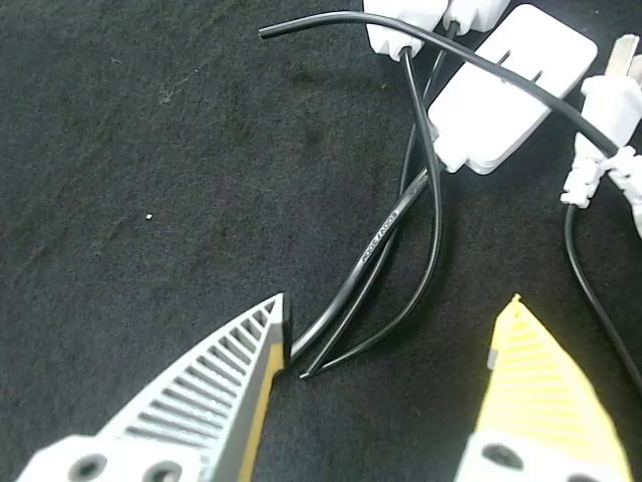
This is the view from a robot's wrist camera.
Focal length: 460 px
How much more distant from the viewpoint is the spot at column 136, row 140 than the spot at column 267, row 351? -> 0.078 m
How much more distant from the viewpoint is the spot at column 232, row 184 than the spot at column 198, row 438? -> 0.093 m
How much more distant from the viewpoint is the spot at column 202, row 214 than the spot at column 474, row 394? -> 0.030 m
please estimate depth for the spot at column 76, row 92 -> 0.196 m
